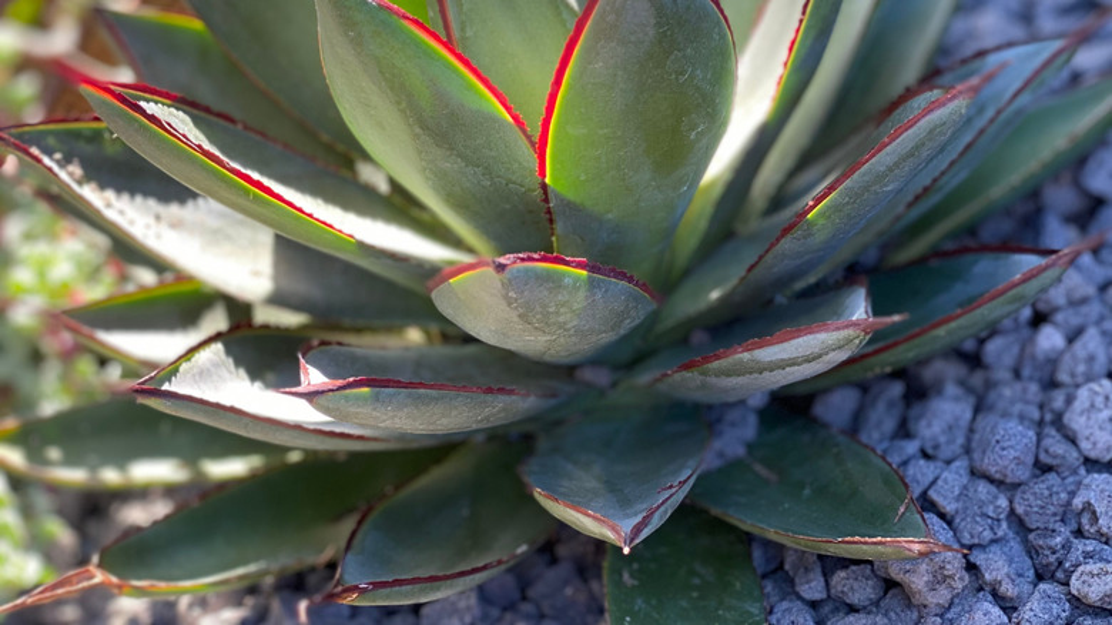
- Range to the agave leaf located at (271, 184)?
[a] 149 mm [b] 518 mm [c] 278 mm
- [b] 518 mm
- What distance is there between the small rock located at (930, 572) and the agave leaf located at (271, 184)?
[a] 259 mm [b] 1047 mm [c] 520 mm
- [a] 259 mm
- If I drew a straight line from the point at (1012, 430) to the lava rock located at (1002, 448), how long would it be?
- 9 mm
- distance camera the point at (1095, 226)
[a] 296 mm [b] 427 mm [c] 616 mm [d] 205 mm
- [c] 616 mm
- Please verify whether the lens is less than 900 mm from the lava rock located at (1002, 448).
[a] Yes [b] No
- [a] Yes
